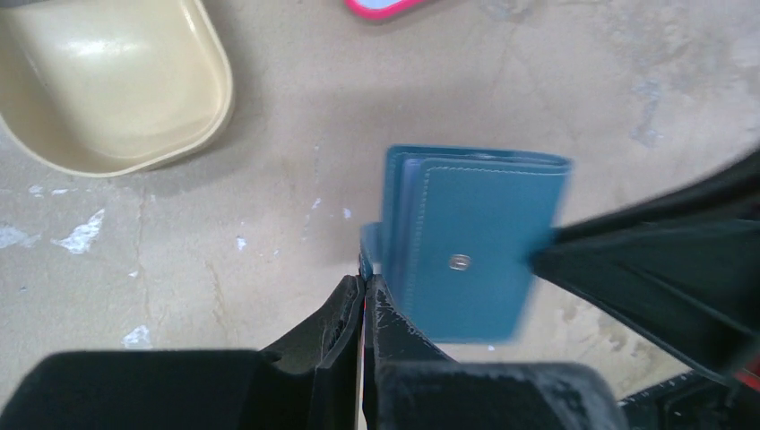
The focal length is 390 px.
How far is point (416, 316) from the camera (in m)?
0.196
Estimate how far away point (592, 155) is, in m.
0.318
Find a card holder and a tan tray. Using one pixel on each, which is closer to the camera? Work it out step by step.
Card holder: pixel (470, 199), depth ≈ 16.8 cm
Tan tray: pixel (117, 75), depth ≈ 21.3 cm
Depths: 16.8 < 21.3
Closer: card holder
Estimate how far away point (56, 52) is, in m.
0.204
